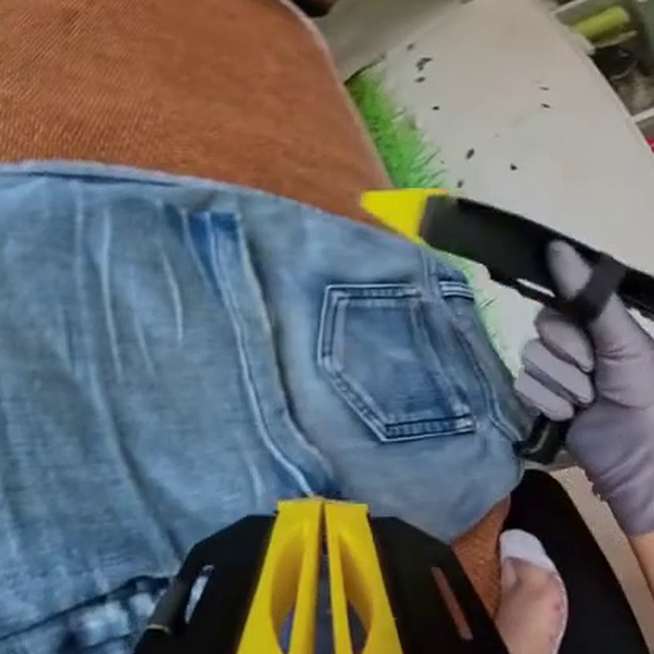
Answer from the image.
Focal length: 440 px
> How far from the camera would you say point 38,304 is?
9 in
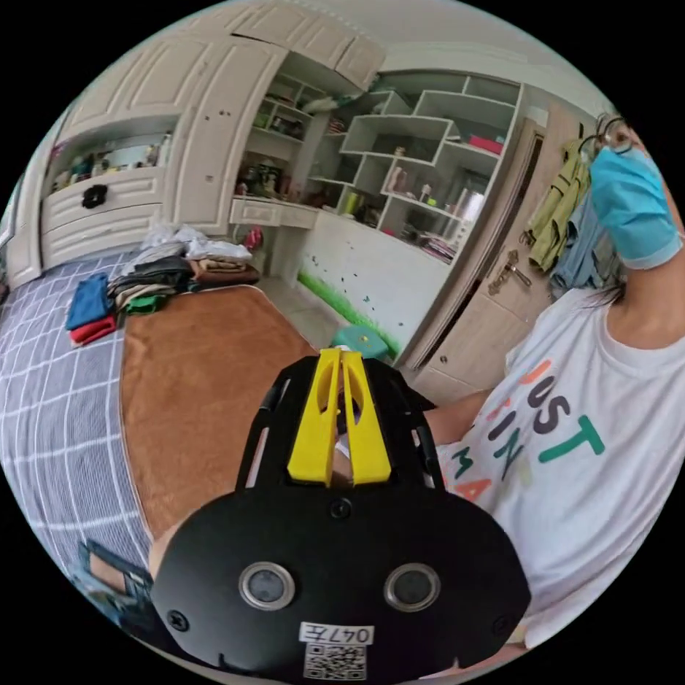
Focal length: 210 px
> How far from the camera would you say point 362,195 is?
74 in
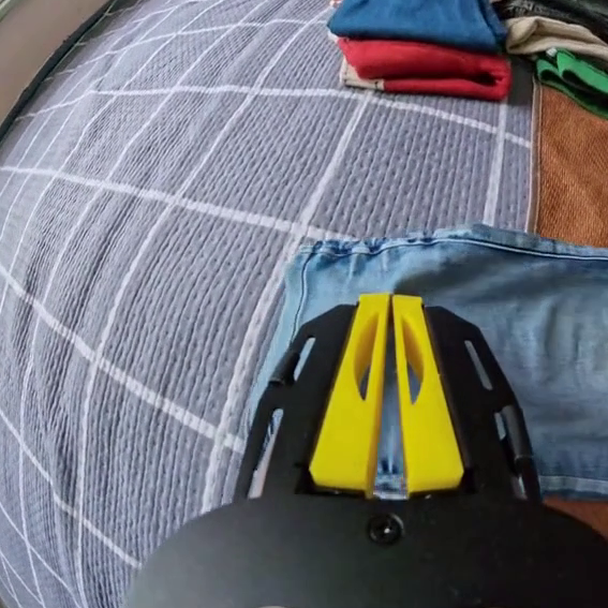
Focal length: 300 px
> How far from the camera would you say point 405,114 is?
13 in
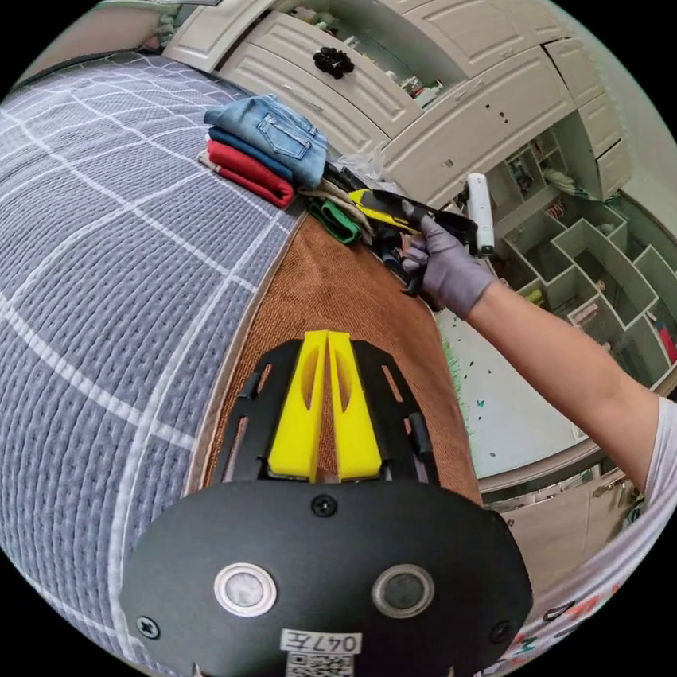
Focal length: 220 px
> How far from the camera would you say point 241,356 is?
10 in
